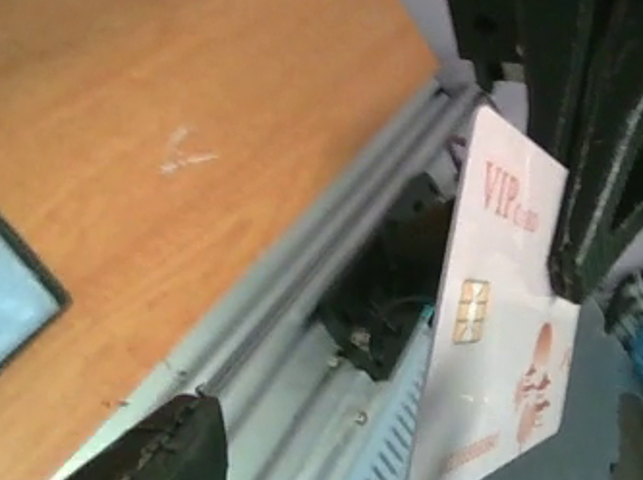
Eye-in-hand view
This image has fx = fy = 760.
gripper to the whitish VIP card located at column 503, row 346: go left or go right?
right

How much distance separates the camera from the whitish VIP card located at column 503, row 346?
about 125 mm

